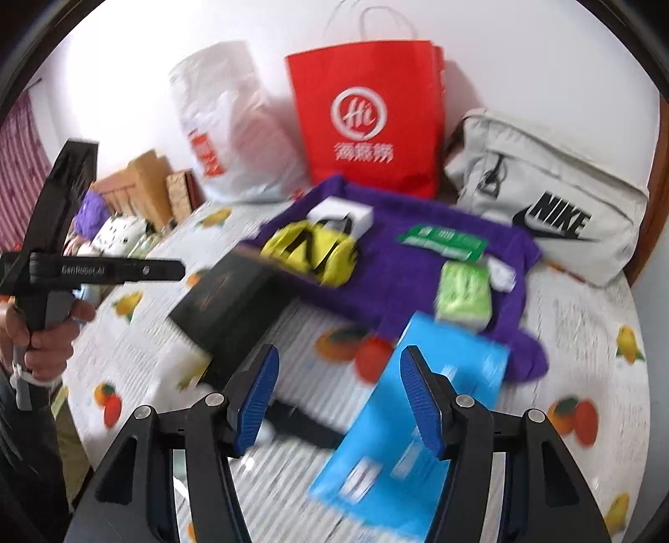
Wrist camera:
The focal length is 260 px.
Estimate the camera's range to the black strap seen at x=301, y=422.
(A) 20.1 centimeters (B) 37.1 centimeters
(A) 20.1 centimeters
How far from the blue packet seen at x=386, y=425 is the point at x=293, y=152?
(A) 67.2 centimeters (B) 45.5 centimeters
(B) 45.5 centimeters
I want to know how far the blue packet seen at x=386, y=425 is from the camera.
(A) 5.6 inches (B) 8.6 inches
(A) 5.6 inches
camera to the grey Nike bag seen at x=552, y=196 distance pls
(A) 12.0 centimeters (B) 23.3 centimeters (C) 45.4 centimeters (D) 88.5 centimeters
(B) 23.3 centimeters
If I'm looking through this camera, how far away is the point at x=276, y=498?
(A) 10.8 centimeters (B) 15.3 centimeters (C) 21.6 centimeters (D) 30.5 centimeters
(B) 15.3 centimeters
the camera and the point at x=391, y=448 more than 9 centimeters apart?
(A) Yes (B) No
(A) Yes
